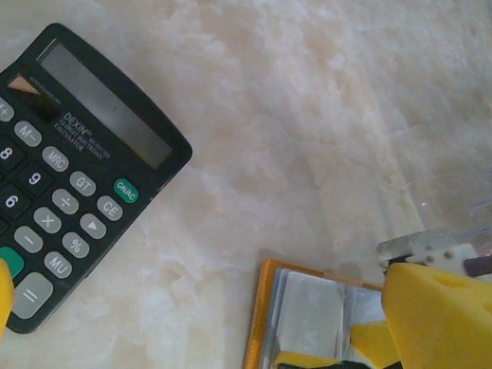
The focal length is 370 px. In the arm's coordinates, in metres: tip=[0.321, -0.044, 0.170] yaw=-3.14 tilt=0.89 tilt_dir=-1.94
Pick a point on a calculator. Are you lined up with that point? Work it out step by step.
Calculator: pixel (39, 175)
Going straight down, the gripper lands at: (90, 279)
Gap right in the picture ≈ -0.039 m
Gap up in the picture ≈ 0.056 m
Picture right, in the arm's axes = (cos(yaw), sin(yaw)) = (cos(-3.14), sin(-3.14)) = (-1.000, -0.002)
Picture up, in the arm's axes = (-sin(yaw), cos(yaw)) = (0.002, -1.000)
Move = gap right * picture right + gap up * picture up = -0.039 * (-1.000, -0.002) + 0.056 * (0.002, -1.000) = (0.039, -0.056) m
Target = tip + move = (0.321, -0.044) + (0.039, -0.056) = (0.360, -0.100) m
Length of the move = sqrt(0.039^2 + (-0.056)^2) = 0.068 m
Lined up (within 0.02 m)? 0.068 >= 0.02, so no
